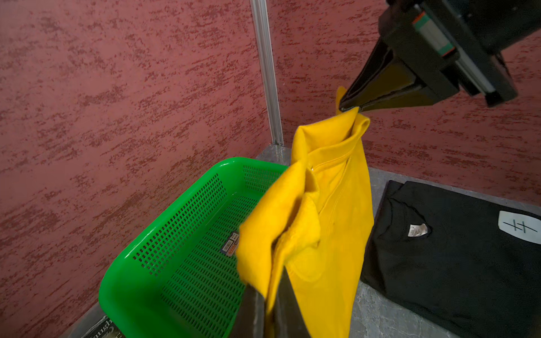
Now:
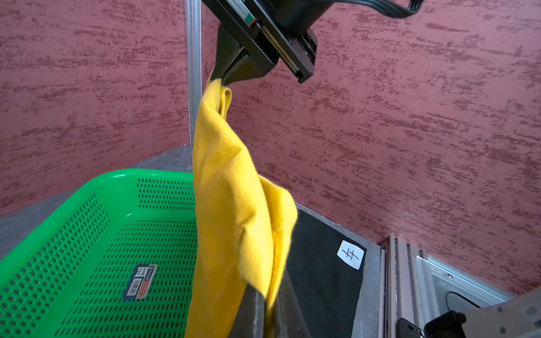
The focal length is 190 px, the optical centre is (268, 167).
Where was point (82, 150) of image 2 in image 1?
[204, 170]
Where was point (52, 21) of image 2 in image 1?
[172, 70]
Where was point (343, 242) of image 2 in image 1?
[502, 212]
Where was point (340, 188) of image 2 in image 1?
[472, 149]
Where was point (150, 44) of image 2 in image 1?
[232, 59]
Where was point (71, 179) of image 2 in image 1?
hidden
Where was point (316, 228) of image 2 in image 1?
[453, 201]
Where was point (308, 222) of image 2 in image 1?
[441, 197]
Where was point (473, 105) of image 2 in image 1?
out of view
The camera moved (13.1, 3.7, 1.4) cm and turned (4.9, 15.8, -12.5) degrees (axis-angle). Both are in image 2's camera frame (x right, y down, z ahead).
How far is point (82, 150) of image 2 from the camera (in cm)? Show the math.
In image 1: (204, 170)
Lens distortion: small
Corrected for the turn = (204, 170) rotated by (-4.9, -15.8, 12.5) degrees = (137, 166)
Shift in x = 137 - 82 = 55 px
Pixels from centre = 137 - 268 = -131 px
Depth = (focal length · move right - pixels from centre · move ahead) / shift = (190 · 13.1 - (-131) · 1.4) / 55 = (2489 - (-183.4)) / 55 = 2672.4 / 55 = 48.6 cm
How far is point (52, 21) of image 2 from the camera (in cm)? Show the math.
In image 1: (172, 70)
Lens distortion: small, but non-square pixels can throw off triangulation
Estimated depth ≈ 36.1 cm
